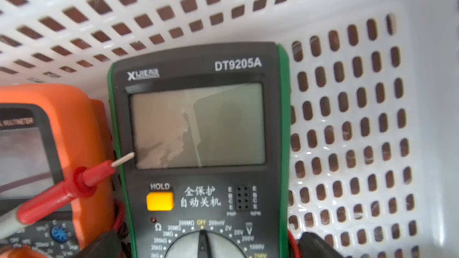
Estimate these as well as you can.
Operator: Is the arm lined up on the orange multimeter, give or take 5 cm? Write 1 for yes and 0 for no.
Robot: 0
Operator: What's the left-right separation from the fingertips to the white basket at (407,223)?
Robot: 12.3 cm right
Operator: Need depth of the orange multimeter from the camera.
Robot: 8.2 cm
